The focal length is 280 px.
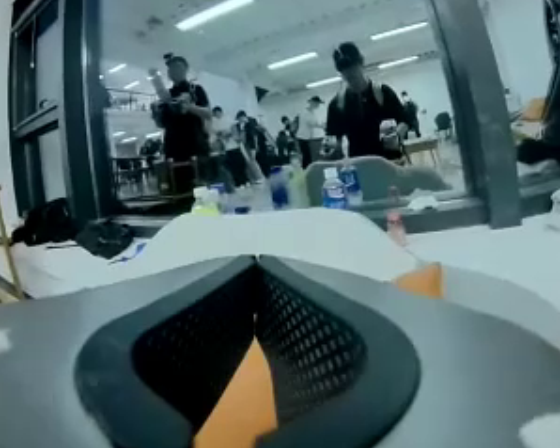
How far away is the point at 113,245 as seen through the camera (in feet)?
3.132

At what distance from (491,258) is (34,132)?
2313mm

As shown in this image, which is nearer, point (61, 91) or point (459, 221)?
point (459, 221)

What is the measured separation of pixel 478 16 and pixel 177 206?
1.427 m

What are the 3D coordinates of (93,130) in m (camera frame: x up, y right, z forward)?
(0.424, -0.975, 1.252)

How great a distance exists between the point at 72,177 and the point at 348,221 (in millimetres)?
1372

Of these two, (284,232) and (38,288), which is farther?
(38,288)

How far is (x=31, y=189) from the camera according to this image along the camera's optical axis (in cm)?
168.2

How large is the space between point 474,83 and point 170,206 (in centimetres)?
138.6

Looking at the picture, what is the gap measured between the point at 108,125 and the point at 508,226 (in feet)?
5.611

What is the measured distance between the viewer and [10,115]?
1444 mm

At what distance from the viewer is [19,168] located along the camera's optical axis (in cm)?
159.5

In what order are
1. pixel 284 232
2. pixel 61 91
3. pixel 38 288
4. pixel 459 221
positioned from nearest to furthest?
pixel 284 232 → pixel 459 221 → pixel 38 288 → pixel 61 91

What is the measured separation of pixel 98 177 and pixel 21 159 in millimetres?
967

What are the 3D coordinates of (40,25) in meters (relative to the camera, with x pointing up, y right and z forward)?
(1.229, -1.697, 1.259)

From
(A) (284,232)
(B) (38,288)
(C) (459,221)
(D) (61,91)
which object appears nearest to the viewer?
(A) (284,232)

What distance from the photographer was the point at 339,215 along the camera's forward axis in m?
0.413

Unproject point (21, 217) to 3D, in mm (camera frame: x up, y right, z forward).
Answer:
(-91, -1817, 1650)

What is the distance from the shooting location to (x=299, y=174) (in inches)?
47.00

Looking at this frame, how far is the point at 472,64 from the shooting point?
50.0cm

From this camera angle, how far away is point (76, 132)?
46.47 inches

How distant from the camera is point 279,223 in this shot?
17.02 inches
